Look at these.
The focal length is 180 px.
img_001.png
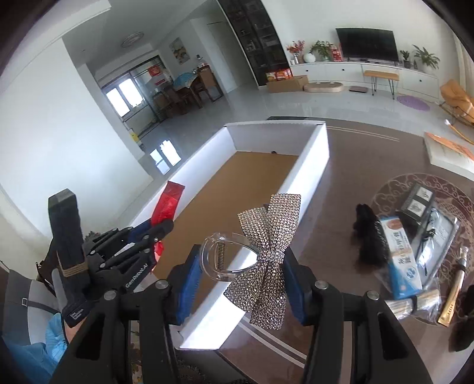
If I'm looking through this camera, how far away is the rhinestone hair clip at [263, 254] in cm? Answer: around 11.5 centimeters
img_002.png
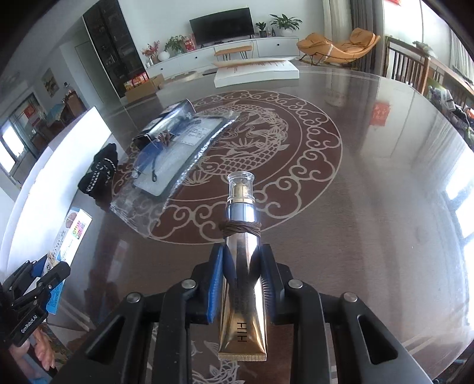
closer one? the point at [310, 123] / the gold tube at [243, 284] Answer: the gold tube at [243, 284]
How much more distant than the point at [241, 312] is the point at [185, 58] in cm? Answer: around 194.5 centimeters
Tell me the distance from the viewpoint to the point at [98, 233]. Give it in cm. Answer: around 20.0 centimeters
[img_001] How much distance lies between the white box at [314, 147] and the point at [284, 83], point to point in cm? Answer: around 282.6 centimeters
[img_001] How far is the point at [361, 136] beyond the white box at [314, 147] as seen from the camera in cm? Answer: around 10.3 centimeters
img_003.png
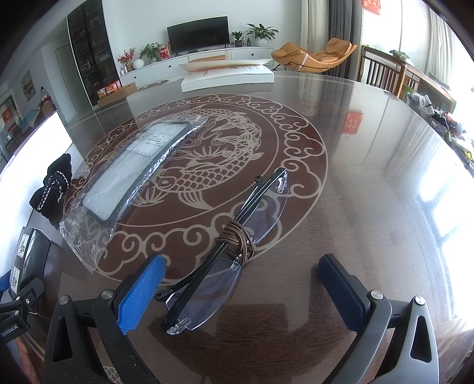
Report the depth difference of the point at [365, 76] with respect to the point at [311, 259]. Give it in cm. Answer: around 129.3 centimeters
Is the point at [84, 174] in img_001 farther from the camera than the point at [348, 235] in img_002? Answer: yes
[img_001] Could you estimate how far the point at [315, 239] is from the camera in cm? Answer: around 29.4 centimeters
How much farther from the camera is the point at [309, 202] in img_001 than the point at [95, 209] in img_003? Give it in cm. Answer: 20.7 centimeters
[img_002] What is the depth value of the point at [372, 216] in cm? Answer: around 14.7 centimeters
